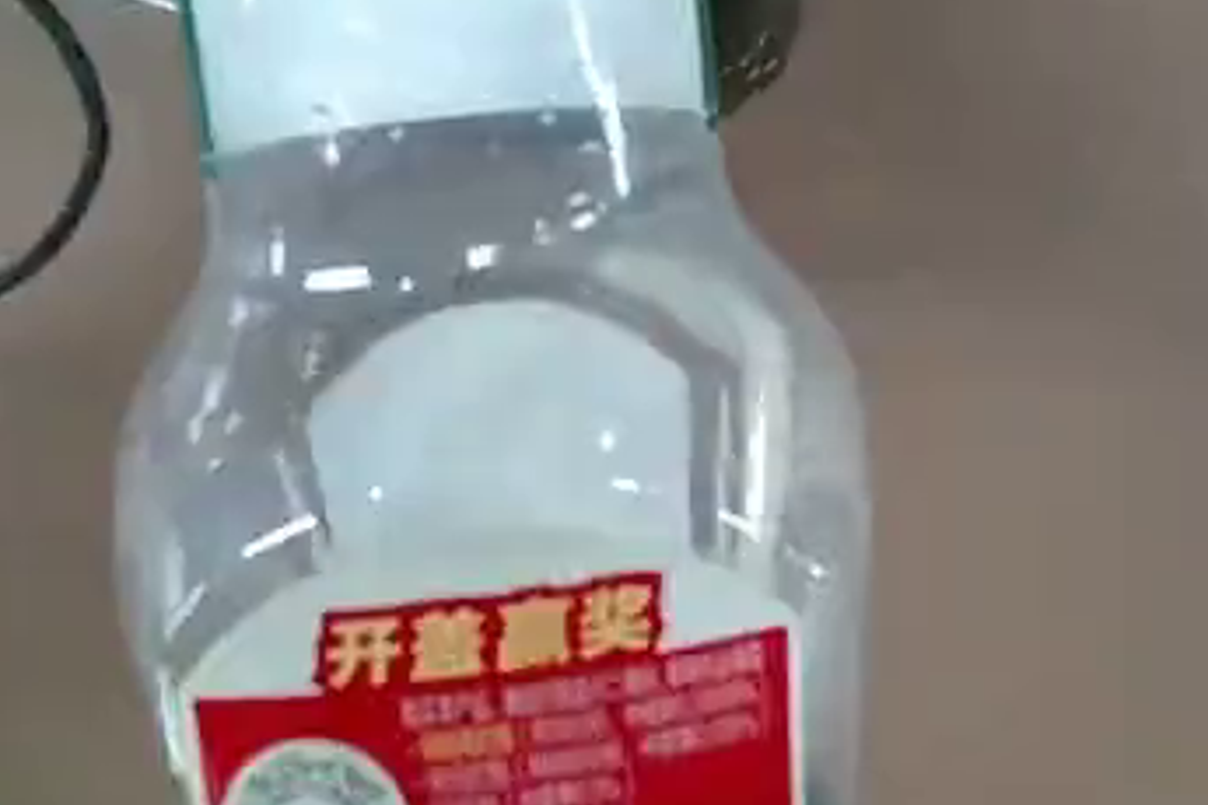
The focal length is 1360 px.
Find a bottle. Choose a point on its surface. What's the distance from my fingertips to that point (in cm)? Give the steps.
Where the fingertips would meet: pixel (578, 771), depth ≈ 15.6 cm
Bottle: pixel (495, 456), depth ≈ 9.9 cm
Ahead = object depth - fingertip depth = 9.9 - 15.6 = -5.7 cm
Right of the fingertips ≈ -0.3 cm
Down from the fingertips ≈ -4.3 cm
Total distance = sqrt(ahead^2 + right^2 + down^2) = sqrt((-5.7)^2 + (-0.3)^2 + (-4.3)^2) = 7.1 cm
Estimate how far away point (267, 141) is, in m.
0.106
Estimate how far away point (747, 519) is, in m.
0.101
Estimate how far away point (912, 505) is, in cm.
56.1
